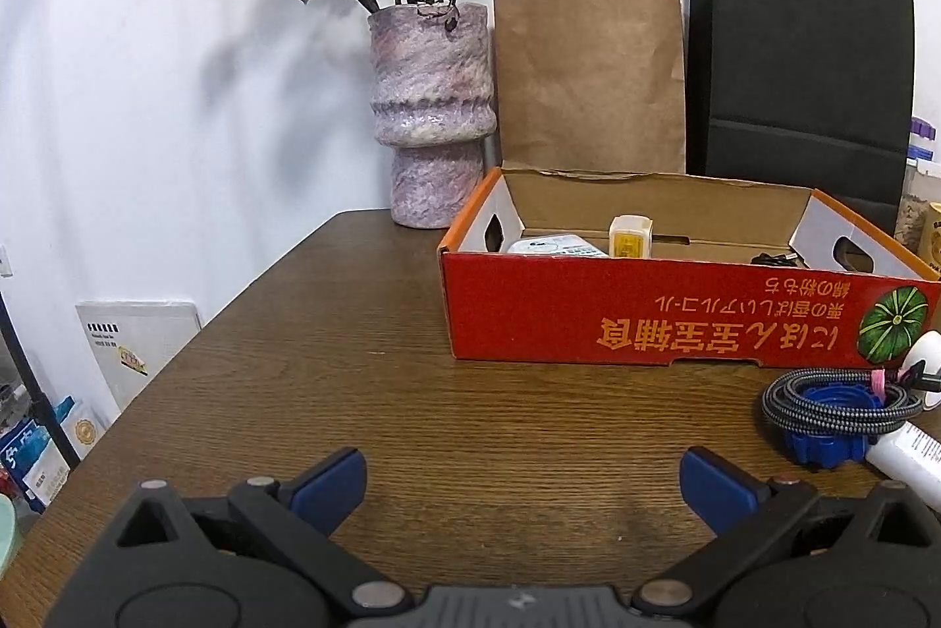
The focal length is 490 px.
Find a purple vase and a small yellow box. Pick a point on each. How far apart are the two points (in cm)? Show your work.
Purple vase: at (432, 113), depth ≈ 43.8 cm
Small yellow box: at (630, 236), depth ≈ 38.0 cm
Gap in the image plane ≈ 22.0 cm
Depth gap = 43.8 - 38.0 = 5.8 cm
Distance = √(gap in the image plane² + depth gap²) = √(22.0² + 5.8²) = 22.8 cm
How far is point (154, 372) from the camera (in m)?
0.809
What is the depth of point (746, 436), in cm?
23.0
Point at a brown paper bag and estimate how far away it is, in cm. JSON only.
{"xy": [589, 82], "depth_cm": 46.5}
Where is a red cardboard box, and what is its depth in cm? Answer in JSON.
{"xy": [685, 312], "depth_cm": 26.3}
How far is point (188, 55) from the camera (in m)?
0.513
